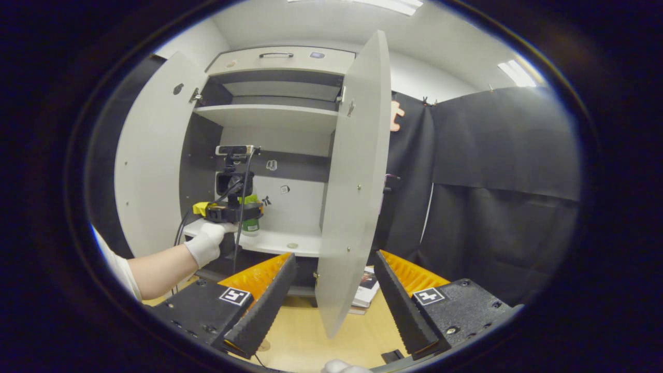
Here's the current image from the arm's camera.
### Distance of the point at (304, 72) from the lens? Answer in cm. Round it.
It's roughly 38 centimeters from the lens.

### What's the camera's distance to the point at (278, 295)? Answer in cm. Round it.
It's 9 centimeters away.

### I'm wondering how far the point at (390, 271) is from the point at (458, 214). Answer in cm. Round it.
~102 centimeters

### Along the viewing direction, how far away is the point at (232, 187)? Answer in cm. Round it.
The camera is 30 centimeters from the point at (232, 187).

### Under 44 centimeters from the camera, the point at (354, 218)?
yes

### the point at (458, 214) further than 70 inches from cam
no

